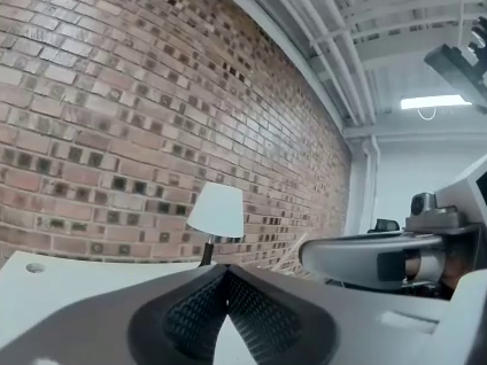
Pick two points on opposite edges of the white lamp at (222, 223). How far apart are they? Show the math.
Physical size ≈ 18.4 cm
Endpoints: (190, 225), (242, 222)
Size in pixels = sqrt((242 - 190)^2 + (225 - 222)^2) = 52 px
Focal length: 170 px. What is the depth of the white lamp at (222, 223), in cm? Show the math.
Depth = focal length * physical size / size in pixels = 170 * 18.4 / 52 = 60.2 cm
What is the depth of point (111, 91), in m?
0.520
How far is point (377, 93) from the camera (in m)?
1.919
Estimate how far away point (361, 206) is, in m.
2.606
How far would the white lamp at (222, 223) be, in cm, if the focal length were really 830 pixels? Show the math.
Depth = focal length * physical size / size in pixels = 830 * 18.4 / 52 = 293.7 cm
